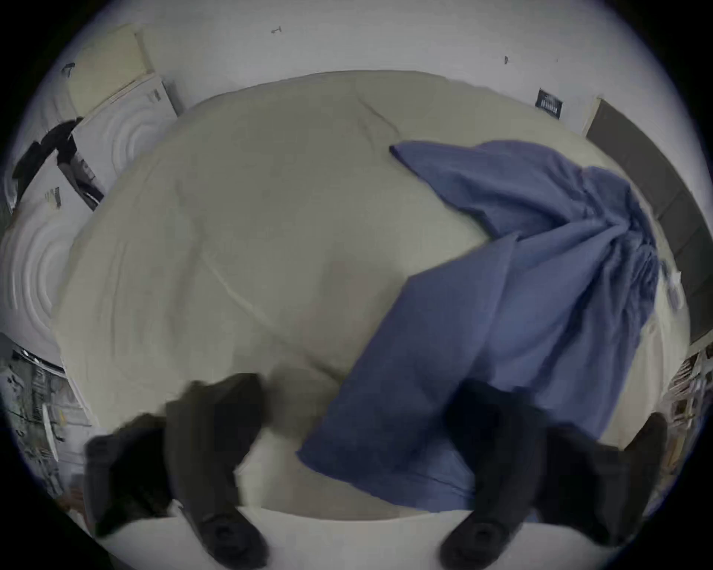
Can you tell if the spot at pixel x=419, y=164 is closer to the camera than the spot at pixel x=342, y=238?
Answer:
Nope.
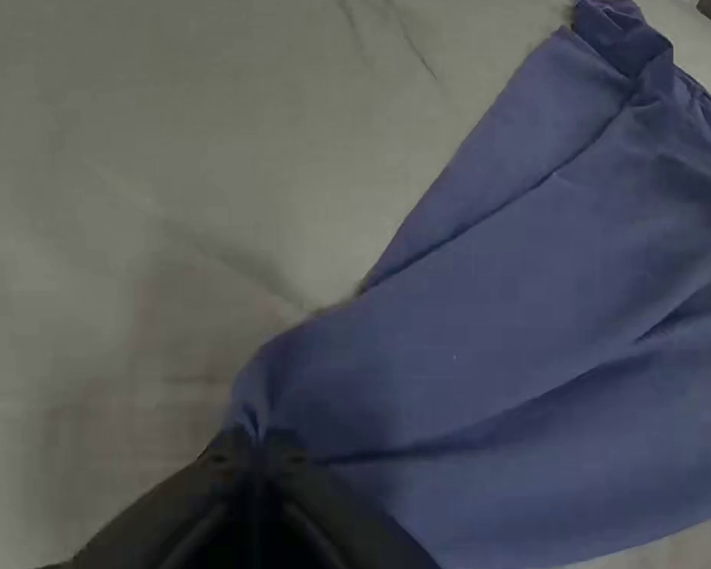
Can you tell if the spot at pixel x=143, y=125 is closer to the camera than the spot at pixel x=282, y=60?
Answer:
Yep.
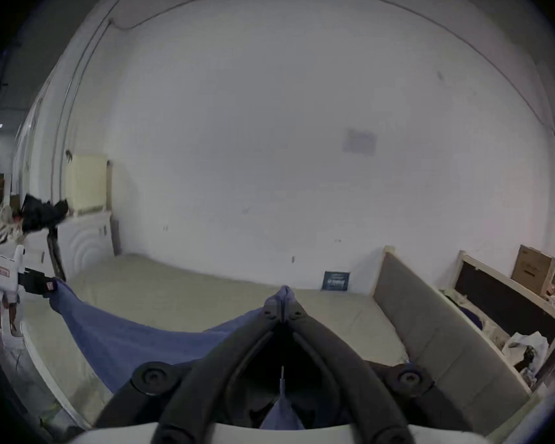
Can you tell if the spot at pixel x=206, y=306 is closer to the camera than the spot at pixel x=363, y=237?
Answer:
Yep.
